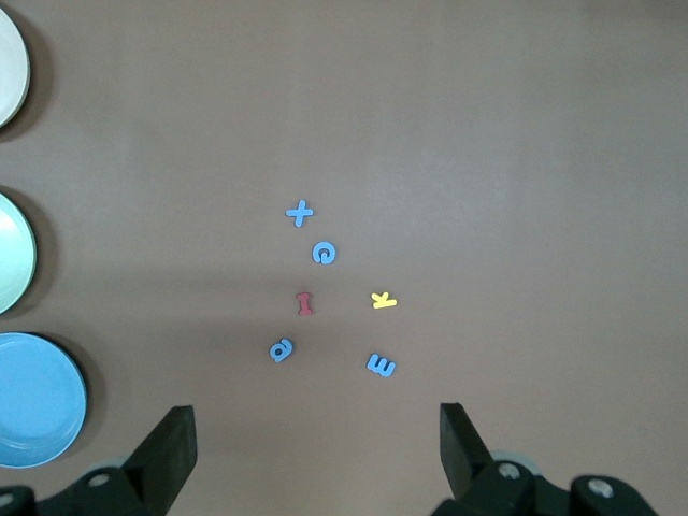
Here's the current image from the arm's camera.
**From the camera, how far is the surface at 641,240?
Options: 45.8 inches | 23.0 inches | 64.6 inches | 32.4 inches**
23.0 inches

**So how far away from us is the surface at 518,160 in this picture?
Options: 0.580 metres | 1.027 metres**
0.580 metres

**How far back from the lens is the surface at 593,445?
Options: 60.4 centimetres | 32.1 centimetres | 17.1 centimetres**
60.4 centimetres

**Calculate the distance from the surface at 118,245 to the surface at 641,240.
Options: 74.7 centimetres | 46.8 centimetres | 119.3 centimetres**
74.7 centimetres

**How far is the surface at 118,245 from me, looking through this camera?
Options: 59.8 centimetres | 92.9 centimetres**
59.8 centimetres

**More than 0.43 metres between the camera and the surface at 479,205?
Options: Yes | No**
Yes

